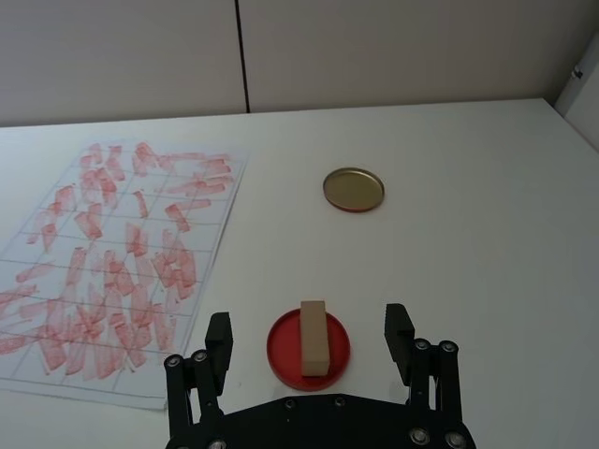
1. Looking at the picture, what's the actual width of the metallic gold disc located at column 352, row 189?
About 0.063 meters
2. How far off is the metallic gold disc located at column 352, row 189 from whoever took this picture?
About 0.387 meters
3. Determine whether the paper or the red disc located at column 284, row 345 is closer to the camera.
The red disc
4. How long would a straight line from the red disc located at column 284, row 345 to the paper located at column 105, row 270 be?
About 0.173 meters
